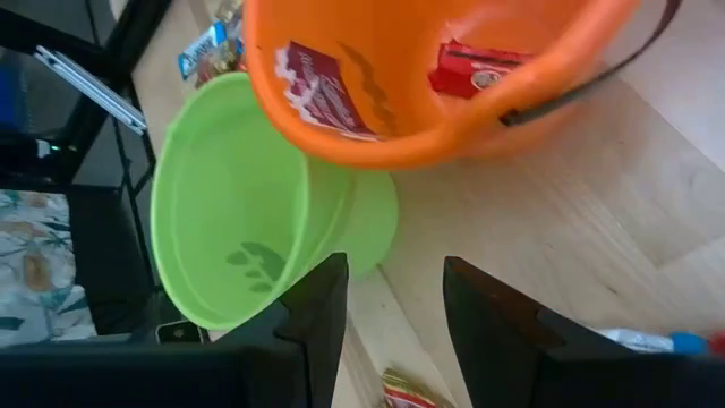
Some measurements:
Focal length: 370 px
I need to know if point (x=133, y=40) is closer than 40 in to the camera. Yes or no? yes
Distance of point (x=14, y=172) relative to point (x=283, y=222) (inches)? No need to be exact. approximately 23 in
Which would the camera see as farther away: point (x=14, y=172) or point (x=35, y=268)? point (x=35, y=268)
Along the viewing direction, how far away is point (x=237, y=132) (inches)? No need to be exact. approximately 10 in
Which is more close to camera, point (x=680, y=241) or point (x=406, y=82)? point (x=680, y=241)
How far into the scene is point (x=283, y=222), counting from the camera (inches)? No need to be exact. approximately 13 in
